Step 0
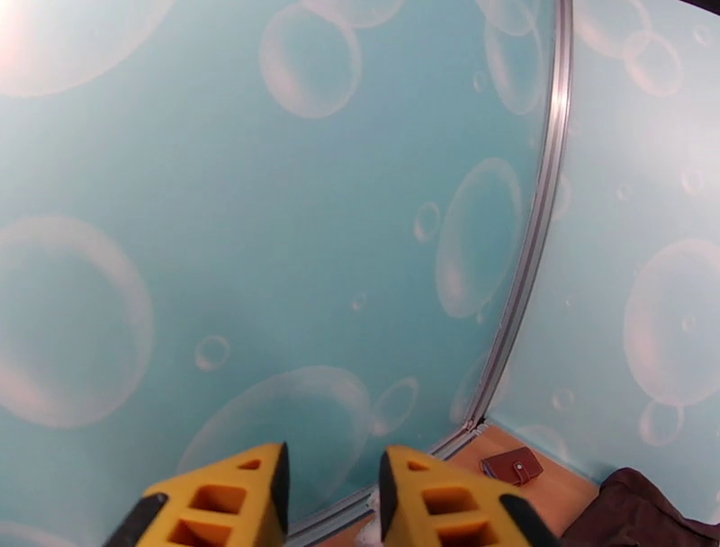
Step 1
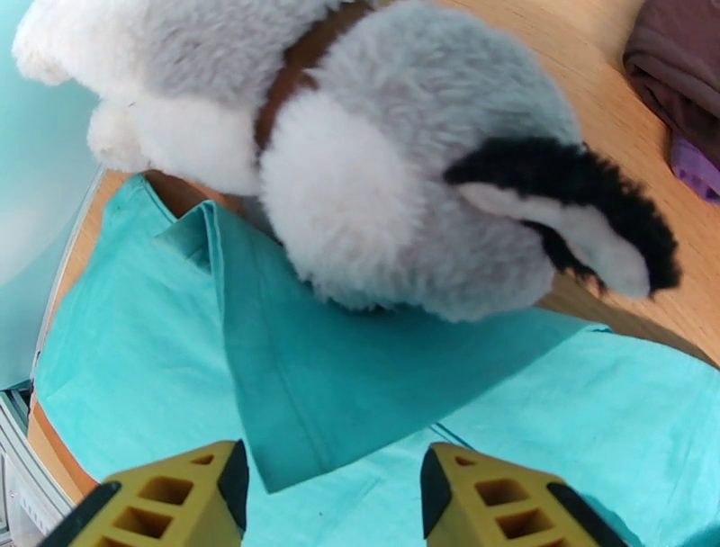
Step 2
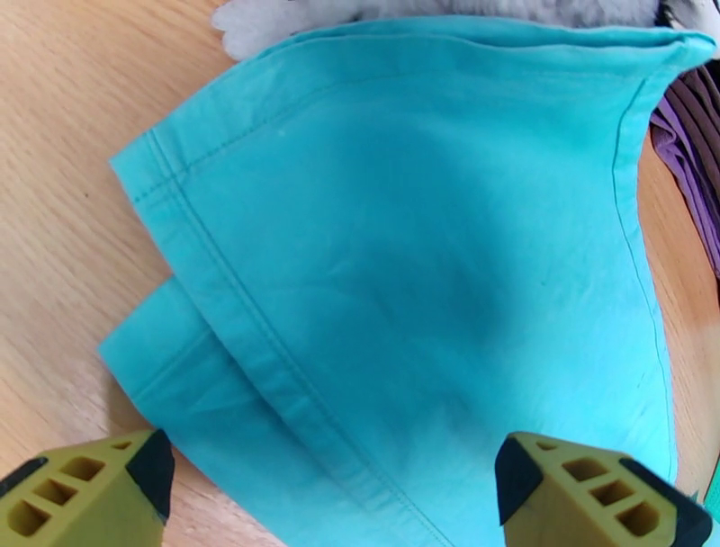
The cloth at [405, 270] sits 11 cm from the camera.
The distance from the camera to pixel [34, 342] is 9 cm.
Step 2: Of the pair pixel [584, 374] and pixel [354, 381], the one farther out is pixel [584, 374].
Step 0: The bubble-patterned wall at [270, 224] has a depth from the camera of 30 cm.
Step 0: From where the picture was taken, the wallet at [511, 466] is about 53 cm away.
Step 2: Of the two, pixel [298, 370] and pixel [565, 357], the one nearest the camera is pixel [298, 370].
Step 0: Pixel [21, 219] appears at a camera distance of 17 cm.
